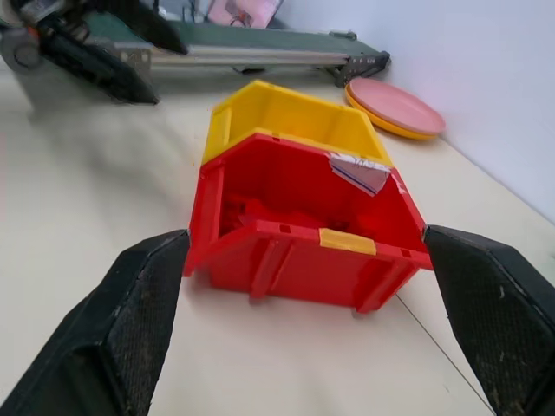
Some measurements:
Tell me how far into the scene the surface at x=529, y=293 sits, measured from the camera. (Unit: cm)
6.4 cm
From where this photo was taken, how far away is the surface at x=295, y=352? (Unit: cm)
23.6 cm
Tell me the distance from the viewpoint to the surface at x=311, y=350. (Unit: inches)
9.5 in
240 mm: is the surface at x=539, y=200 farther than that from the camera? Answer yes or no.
yes
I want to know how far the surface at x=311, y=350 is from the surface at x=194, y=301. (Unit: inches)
3.5 in
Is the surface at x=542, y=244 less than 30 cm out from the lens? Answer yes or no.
no
